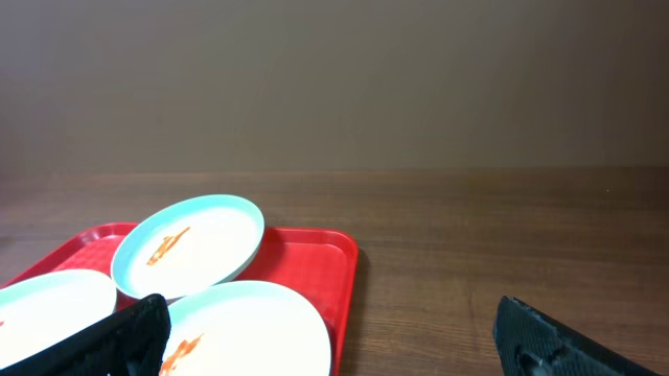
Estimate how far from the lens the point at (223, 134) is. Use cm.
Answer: 63.5 centimeters
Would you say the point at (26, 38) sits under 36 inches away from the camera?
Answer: Yes
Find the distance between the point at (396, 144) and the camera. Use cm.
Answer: 58.9 centimeters
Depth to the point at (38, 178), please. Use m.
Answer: 0.755 meters
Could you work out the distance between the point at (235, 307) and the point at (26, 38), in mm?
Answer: 659 millimeters
